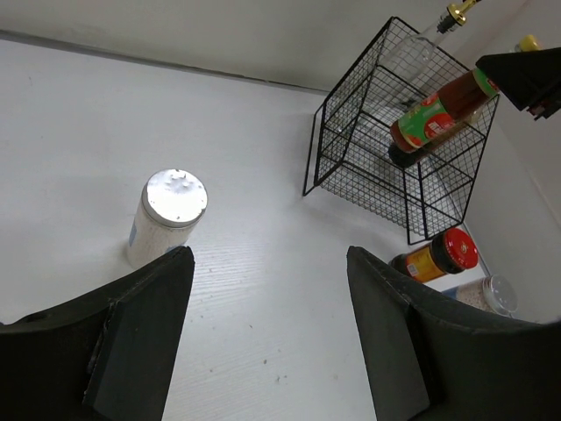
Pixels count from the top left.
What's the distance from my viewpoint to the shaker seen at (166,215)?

Close to 29.1 cm.

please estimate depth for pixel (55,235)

Close to 37.5 cm.

